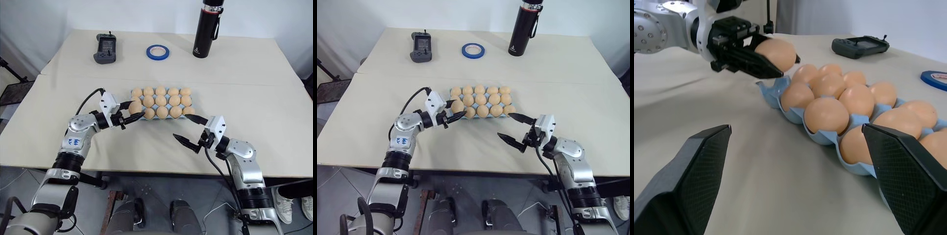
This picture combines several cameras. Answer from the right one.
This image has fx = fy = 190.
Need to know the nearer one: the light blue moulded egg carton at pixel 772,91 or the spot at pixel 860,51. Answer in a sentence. Comparing how far the light blue moulded egg carton at pixel 772,91 and the spot at pixel 860,51 are from the camera, the nearer is the light blue moulded egg carton at pixel 772,91.
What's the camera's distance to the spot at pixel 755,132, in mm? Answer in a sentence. The spot at pixel 755,132 has a depth from the camera of 233 millimeters.
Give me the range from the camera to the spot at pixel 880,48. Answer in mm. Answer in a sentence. In this image, the depth of the spot at pixel 880,48 is roughly 603 millimeters.
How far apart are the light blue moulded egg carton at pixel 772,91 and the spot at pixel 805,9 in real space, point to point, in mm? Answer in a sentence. The segment joining the light blue moulded egg carton at pixel 772,91 and the spot at pixel 805,9 has a length of 1126 millimeters.
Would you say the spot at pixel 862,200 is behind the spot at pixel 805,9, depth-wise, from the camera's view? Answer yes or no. no
